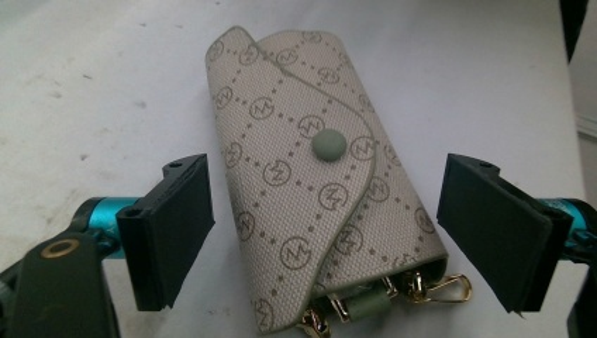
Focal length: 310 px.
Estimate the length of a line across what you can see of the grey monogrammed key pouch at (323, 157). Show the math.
True size ≈ 5.6 cm
Edge pixels: (229, 187), (387, 137)
Size in the image = √((387 - 229)² + (187 - 137)²) = 166 px
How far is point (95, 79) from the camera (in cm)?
14.1
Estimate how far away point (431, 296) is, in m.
0.10
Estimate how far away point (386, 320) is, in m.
0.10
